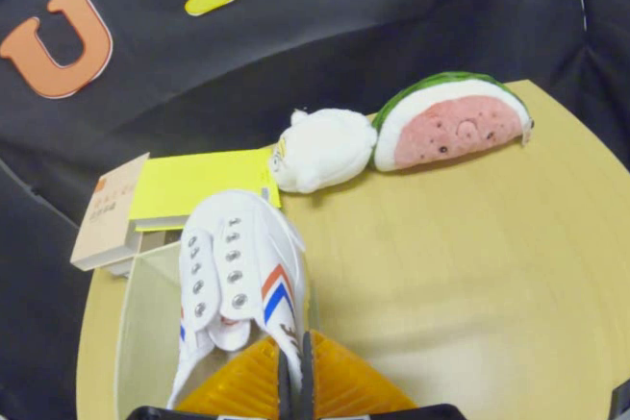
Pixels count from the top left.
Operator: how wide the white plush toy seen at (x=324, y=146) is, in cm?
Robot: Looks like 16.3 centimetres.
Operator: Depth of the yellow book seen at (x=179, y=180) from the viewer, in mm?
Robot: Depth: 532 millimetres.
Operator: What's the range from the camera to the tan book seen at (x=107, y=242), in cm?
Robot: Approximately 46.4 centimetres.
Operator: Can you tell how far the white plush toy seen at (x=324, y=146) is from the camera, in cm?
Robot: The camera is 47.7 centimetres from the white plush toy seen at (x=324, y=146).
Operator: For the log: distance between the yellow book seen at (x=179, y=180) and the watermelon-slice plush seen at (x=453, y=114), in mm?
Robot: Around 481 millimetres.
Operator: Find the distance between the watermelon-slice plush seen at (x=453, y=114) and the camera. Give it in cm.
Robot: 41.2 centimetres or so.
